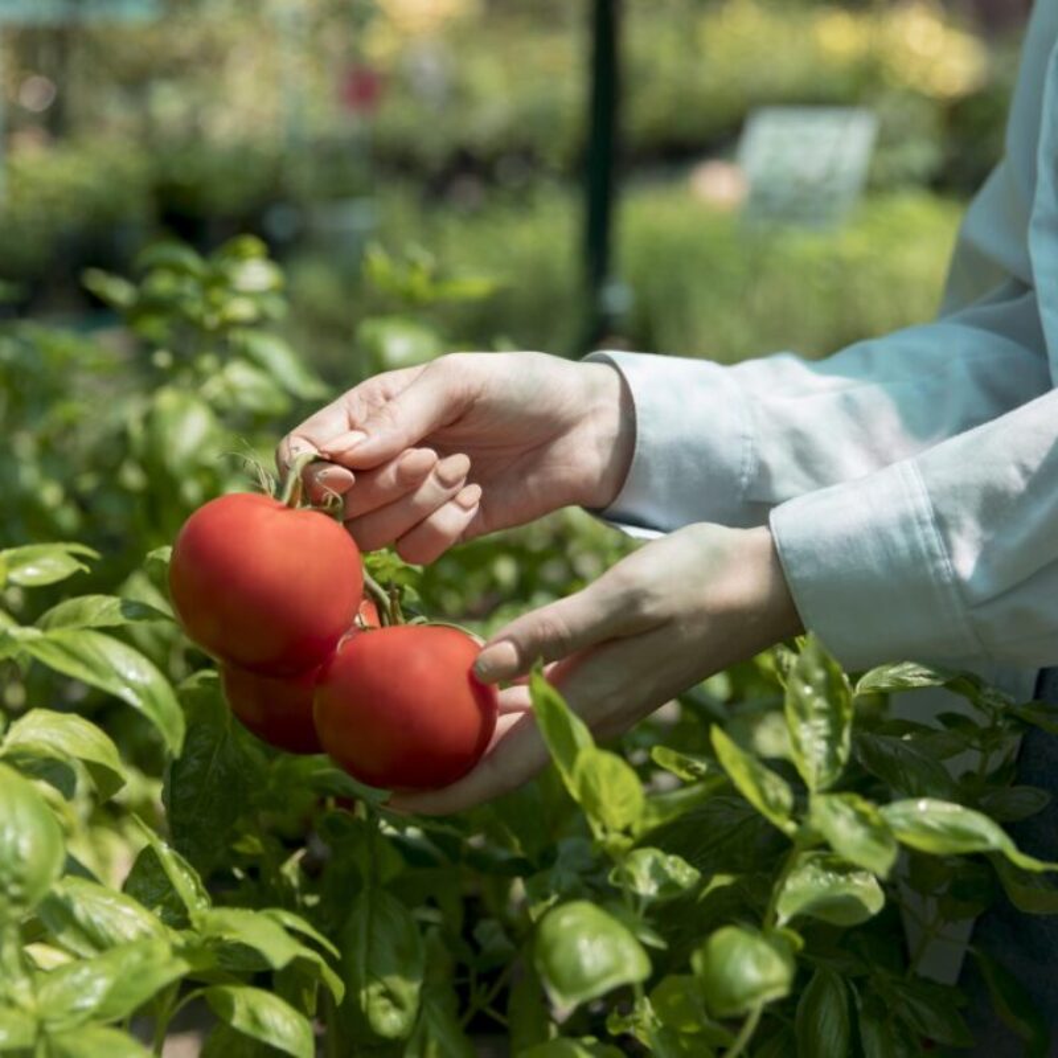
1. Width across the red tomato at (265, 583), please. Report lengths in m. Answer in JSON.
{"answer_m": 0.074}
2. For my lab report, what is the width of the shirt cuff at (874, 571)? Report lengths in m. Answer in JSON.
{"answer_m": 0.087}
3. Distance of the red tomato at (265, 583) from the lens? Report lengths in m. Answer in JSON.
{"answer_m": 1.128}
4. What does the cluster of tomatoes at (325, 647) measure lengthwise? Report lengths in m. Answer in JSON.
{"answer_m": 0.145}
